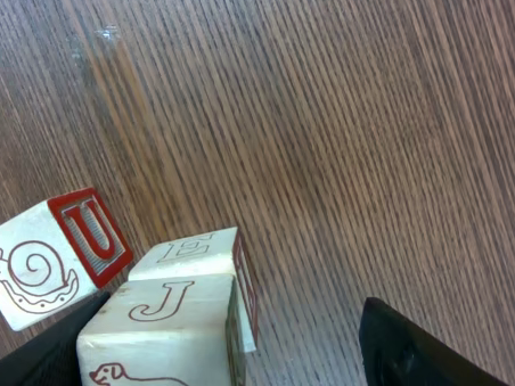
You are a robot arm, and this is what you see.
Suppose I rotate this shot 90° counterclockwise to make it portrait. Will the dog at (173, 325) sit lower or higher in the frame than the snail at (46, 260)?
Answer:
higher
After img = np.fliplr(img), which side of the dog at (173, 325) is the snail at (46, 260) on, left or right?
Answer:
right
